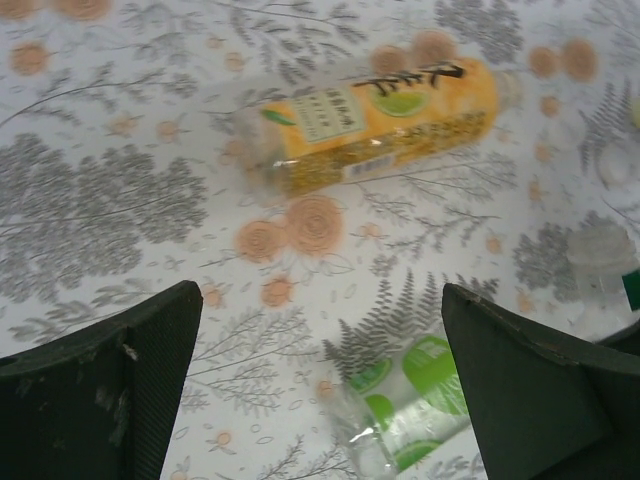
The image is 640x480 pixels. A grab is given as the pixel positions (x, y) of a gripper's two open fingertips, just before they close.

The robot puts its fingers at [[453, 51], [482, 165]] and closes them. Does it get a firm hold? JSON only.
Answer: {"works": false, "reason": "off_balance"}

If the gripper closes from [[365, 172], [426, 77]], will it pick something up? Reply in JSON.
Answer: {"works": false, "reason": "too_narrow"}

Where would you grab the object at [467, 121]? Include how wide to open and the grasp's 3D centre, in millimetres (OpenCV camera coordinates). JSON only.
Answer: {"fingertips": [[350, 74], [387, 187]], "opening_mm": 81, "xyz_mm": [36, -75, 268]}

